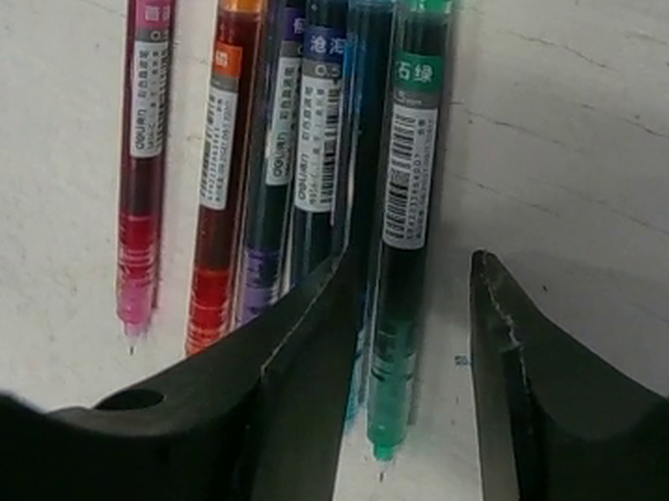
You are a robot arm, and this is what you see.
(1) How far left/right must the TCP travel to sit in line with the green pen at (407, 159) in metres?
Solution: It's 0.001 meters left.
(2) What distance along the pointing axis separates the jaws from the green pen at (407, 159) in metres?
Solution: The green pen at (407, 159) is 0.015 meters ahead.
